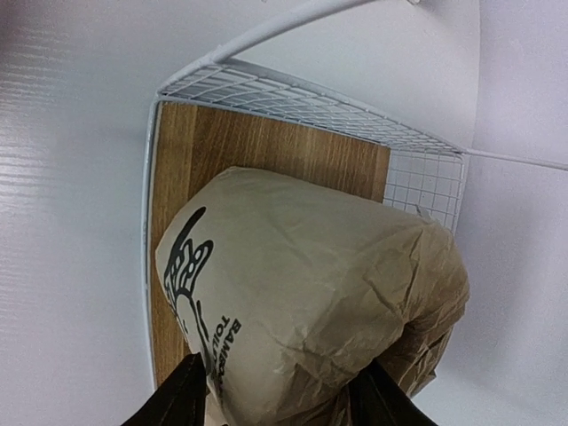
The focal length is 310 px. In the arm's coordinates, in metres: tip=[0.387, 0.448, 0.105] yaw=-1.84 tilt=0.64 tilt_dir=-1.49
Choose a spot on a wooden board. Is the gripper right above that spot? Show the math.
Wooden board: at (267, 160)
Where the gripper would land: (276, 369)
Error right in the picture ≈ 0.058 m (measured parallel to the ground, though from here the point appears left of the landing spot)
Error up in the picture ≈ 0.060 m
Picture right, in the arm's axes = (cos(yaw), sin(yaw)) = (cos(-1.84), sin(-1.84)) = (-0.266, -0.964)
Picture up, in the arm's axes = (-sin(yaw), cos(yaw)) = (0.964, -0.266)
Move = error right * picture right + error up * picture up = 0.058 * (-0.266, -0.964) + 0.060 * (0.964, -0.266) = (0.042, -0.072) m
New position = tip + move = (0.387, 0.448) + (0.042, -0.072) = (0.429, 0.376) m
Length of the move = sqrt(0.042^2 + (-0.072)^2) = 0.083 m
Lined up (within 0.02 m)? 0.083 >= 0.02, so no
